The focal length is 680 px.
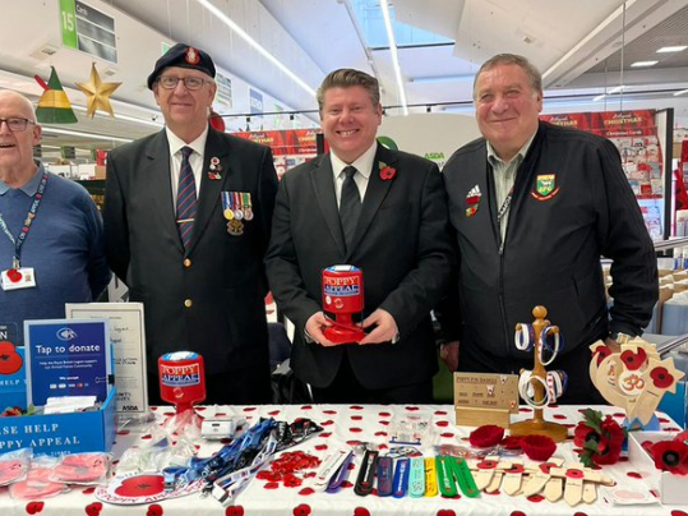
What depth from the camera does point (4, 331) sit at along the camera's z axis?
207 centimetres

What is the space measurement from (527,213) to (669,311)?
2.61 m

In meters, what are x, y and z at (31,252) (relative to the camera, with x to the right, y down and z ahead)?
(-1.08, -0.02, 2.28)

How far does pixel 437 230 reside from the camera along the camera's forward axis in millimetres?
2286

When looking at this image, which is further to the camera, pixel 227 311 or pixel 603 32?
pixel 603 32

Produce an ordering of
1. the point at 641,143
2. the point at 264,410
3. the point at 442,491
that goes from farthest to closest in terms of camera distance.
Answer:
the point at 641,143, the point at 264,410, the point at 442,491

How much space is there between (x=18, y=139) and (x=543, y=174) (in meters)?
1.76

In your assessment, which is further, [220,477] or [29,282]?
[29,282]

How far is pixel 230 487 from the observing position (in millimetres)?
1486

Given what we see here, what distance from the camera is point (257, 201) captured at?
8.11ft

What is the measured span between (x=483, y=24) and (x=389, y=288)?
1103 cm

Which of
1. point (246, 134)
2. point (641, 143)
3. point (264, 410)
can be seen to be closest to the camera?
point (264, 410)

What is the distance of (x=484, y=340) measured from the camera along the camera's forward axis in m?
2.23

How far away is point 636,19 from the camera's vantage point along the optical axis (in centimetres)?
946

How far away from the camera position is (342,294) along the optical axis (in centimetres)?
192

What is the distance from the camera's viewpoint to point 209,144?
2.42 m

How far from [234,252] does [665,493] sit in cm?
148

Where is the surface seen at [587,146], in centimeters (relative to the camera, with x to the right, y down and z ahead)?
(77, -35, 225)

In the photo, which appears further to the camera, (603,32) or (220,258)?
(603,32)

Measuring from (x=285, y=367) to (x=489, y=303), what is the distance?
127 centimetres

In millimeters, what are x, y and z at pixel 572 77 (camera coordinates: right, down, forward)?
(4541, -3600, 14255)

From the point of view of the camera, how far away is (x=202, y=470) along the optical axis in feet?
5.14

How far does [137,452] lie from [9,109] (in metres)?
1.34
